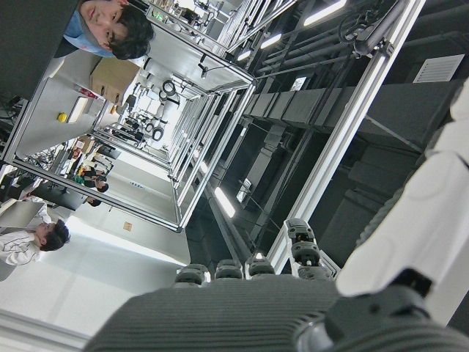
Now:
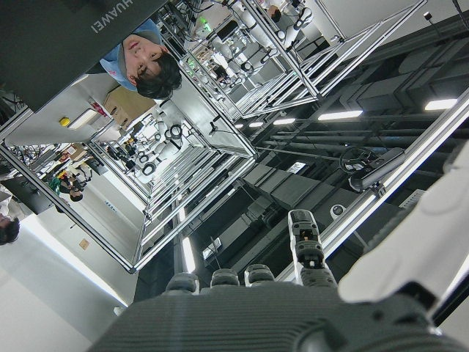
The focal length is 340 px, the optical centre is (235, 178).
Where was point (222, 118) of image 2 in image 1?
[208, 55]
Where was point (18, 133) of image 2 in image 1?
[25, 142]
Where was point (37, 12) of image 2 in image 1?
out of view
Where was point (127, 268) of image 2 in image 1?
[174, 229]
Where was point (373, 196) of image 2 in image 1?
[382, 58]
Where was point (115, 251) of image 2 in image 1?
[158, 218]
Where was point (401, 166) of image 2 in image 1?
[403, 13]
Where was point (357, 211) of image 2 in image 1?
[371, 78]
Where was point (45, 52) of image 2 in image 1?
[12, 36]
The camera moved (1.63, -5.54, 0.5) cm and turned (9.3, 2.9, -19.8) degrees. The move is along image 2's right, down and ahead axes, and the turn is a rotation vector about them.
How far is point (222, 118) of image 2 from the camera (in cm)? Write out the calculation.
In image 1: (208, 55)
Lens distortion: small
With the camera's turn undone = (208, 55) rotated by (-9.3, -2.9, 19.8) degrees = (225, 109)
Shift in y = 109 - 118 = -9 px, too small to triangulate
Estimated depth ≈ 225.0 cm
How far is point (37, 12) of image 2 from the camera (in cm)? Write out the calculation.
In image 1: out of view, so can't triangulate
Estimated depth ≈ 69.7 cm
